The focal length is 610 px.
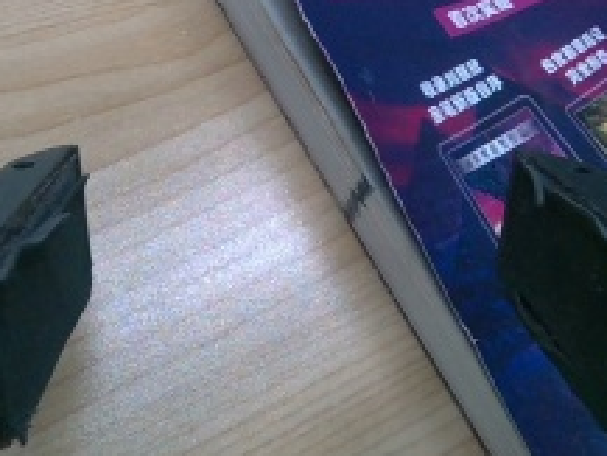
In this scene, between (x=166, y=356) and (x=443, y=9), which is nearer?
(x=166, y=356)

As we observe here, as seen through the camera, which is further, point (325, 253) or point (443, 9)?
point (443, 9)

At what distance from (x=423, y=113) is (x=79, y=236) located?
8.4 cm

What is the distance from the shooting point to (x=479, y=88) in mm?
154

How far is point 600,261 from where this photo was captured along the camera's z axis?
83 millimetres

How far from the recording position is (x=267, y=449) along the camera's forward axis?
4.48 inches

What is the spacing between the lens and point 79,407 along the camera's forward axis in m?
0.107

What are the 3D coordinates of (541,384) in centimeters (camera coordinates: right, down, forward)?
(4.5, 2.9, 12.0)

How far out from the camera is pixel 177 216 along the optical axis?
0.130 metres

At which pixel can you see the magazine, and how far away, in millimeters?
[535,127], 155 millimeters

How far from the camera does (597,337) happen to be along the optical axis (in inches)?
3.32

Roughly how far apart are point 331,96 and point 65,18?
70 millimetres

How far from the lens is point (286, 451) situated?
0.376ft

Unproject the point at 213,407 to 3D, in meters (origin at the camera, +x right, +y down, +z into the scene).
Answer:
(-0.017, 0.033, 0.114)

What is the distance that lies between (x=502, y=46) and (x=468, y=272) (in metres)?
0.074

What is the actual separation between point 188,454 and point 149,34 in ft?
0.330

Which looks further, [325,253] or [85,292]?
[325,253]

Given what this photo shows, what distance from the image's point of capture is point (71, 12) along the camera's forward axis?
14.6 cm
